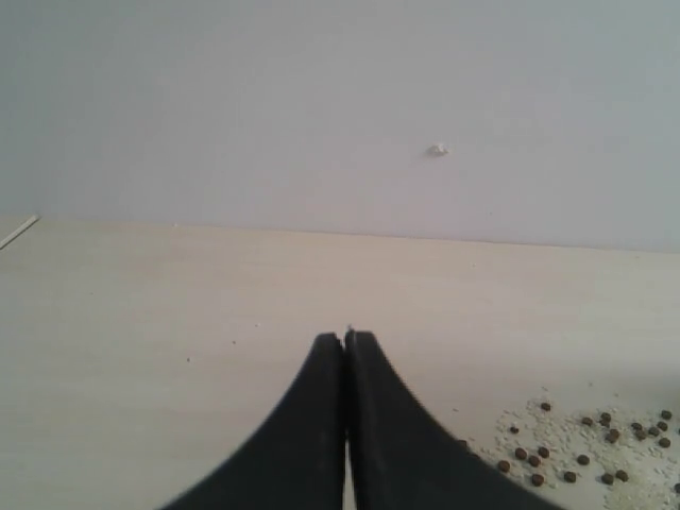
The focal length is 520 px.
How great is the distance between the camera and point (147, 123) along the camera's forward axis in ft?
2.15

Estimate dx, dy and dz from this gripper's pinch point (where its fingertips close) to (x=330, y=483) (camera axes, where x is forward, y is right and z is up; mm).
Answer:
(-56, -3, 1)

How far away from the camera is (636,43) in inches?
23.52

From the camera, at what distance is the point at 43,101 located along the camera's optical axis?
644 millimetres

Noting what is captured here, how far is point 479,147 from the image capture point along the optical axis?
66.0 cm

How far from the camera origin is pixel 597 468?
1.220 feet

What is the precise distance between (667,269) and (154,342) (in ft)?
2.04

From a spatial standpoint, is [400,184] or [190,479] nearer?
[190,479]

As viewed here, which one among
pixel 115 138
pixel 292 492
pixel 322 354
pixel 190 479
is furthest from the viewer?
pixel 115 138

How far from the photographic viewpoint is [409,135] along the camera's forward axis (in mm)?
655

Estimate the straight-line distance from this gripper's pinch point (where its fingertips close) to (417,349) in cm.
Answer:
38.2

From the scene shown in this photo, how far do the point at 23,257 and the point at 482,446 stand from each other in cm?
53.5

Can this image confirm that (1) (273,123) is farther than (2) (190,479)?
Yes

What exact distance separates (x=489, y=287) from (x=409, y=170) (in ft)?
0.59

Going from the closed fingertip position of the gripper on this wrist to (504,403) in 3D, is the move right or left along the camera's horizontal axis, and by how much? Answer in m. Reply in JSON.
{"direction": "right", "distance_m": 0.133}

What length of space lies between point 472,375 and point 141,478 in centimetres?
27.2

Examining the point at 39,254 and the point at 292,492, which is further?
the point at 39,254

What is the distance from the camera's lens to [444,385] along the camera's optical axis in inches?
17.48

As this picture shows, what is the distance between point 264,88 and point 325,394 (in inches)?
23.00

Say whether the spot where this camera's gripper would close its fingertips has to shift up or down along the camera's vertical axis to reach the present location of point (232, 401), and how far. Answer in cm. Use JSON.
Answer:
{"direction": "down", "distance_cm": 10.1}

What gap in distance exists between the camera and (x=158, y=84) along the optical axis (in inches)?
24.86

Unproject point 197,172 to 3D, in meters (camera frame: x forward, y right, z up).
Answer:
(0.684, -0.184, 0.077)

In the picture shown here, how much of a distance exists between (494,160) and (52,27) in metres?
0.55

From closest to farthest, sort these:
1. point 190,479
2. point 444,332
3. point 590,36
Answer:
point 190,479 → point 444,332 → point 590,36

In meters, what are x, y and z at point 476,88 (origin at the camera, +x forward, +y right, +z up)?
(0.626, 0.165, 0.170)

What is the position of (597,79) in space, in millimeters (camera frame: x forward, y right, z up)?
(618, 304, 178)

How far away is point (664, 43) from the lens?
23.50 inches
